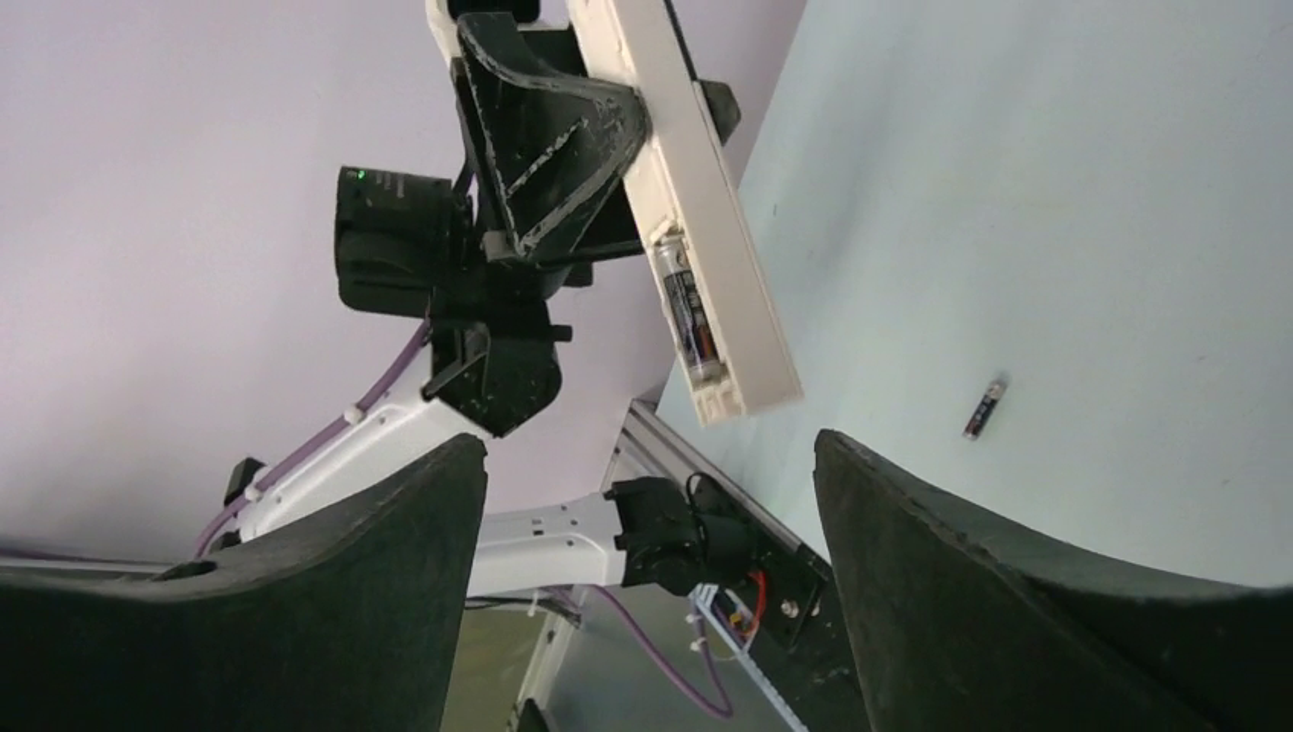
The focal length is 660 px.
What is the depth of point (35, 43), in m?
0.535
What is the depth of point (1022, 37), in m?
0.492
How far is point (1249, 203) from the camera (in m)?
0.348
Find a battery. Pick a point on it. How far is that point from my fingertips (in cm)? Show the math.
Where the fingertips would meet: at (649, 444), depth ≈ 14.9 cm
Battery: at (688, 316), depth ≈ 19.1 cm
Ahead = object depth - fingertip depth = 19.1 - 14.9 = 4.2 cm
Right of the fingertips ≈ 1.1 cm
Down from the fingertips ≈ -3.2 cm
Total distance = √(ahead² + right² + down²) = √(4.2² + 1.1² + (-3.2)²) = 5.4 cm
